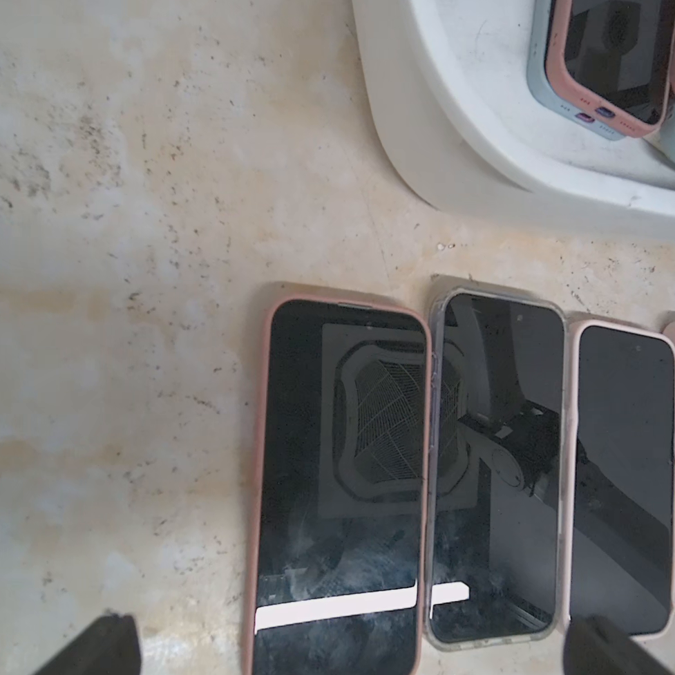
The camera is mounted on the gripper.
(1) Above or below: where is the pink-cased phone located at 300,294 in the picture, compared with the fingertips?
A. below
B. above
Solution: B
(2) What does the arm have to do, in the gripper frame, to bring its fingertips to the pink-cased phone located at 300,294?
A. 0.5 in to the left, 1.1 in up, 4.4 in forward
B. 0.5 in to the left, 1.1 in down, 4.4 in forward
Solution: A
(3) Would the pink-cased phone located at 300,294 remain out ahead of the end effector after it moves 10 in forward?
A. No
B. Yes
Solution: A
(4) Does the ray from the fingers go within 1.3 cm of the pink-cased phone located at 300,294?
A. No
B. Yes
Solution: A
